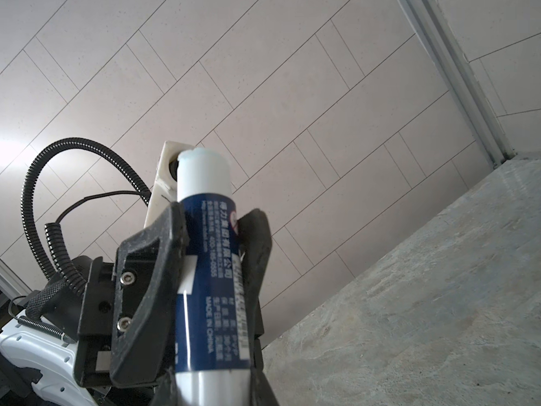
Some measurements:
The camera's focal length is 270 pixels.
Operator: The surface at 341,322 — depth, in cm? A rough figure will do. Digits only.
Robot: 55
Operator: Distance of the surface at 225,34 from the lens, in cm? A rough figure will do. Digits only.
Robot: 60
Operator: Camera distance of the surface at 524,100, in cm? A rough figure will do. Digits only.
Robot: 62
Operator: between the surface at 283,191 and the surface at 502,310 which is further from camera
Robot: surface at 283,191
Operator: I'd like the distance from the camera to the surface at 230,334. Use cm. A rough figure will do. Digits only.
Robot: 8
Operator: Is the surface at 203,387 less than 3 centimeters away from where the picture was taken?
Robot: nope
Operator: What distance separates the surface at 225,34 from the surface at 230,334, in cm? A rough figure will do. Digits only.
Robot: 64
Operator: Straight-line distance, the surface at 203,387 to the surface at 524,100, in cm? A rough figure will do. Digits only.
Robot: 75
